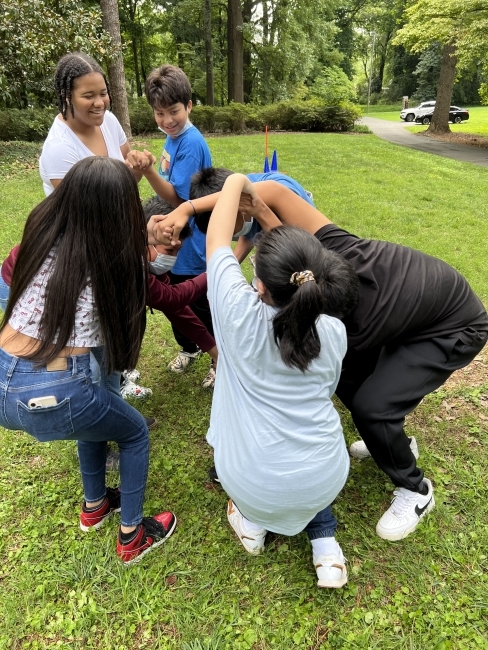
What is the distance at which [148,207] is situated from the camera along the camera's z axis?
2.56 metres

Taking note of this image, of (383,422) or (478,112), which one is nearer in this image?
(383,422)

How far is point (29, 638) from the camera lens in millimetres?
1773

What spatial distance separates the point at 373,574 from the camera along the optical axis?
196 centimetres

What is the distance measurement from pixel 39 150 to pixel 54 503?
11.2m

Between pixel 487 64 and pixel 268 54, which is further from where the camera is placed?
pixel 268 54

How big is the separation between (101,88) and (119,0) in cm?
2547

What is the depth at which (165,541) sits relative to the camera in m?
2.11

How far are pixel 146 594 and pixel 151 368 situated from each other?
180 centimetres

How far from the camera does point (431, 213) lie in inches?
272

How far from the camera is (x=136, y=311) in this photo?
65.7 inches

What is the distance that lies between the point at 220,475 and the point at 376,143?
14321 mm

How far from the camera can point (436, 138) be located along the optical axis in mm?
17453

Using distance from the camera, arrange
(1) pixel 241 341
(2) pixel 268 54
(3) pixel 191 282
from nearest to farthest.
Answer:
(1) pixel 241 341
(3) pixel 191 282
(2) pixel 268 54

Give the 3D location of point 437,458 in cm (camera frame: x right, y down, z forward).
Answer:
(111, 76, 258)

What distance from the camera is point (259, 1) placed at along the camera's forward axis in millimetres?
21062

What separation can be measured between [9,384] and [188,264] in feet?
4.80

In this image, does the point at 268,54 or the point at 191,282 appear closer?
the point at 191,282

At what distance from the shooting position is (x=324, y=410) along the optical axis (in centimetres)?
160

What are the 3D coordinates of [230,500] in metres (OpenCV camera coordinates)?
(-0.07, 0.89, 2.28)

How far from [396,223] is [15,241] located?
202 inches

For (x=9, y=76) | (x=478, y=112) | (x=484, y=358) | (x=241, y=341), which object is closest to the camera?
(x=241, y=341)

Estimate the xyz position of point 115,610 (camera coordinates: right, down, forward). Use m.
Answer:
(-0.53, 1.17, 1.85)
